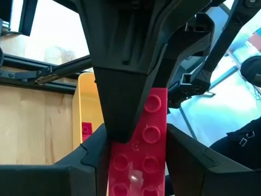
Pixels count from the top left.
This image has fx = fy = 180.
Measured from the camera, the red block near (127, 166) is 9.5 cm away.
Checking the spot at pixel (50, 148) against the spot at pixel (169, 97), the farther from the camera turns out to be the spot at pixel (169, 97).
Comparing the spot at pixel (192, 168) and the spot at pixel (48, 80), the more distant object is the spot at pixel (48, 80).
